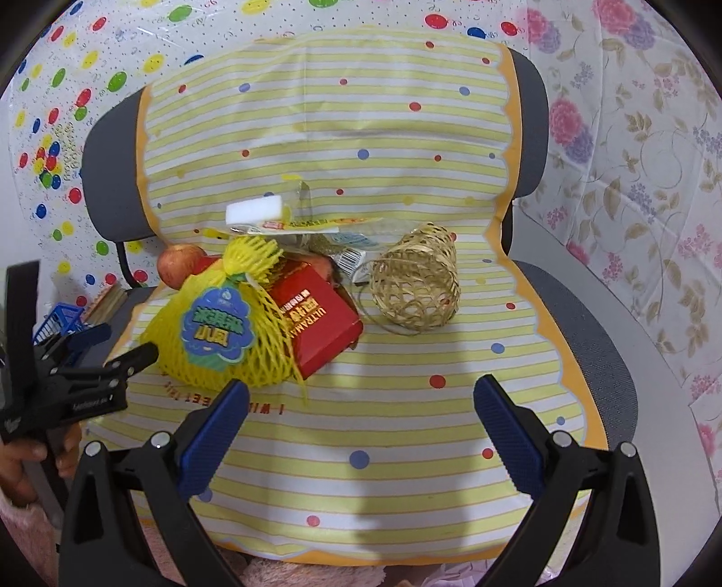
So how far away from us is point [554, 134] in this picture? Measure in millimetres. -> Somewhere near 418 mm.
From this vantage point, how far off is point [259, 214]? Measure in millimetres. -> Maybe 276 mm.
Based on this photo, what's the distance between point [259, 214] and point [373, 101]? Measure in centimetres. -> Somewhere around 21 cm.
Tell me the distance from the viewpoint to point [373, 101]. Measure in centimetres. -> 29 cm from the camera.
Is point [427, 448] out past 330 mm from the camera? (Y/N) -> N
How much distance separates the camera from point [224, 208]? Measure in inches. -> Approximately 14 in.
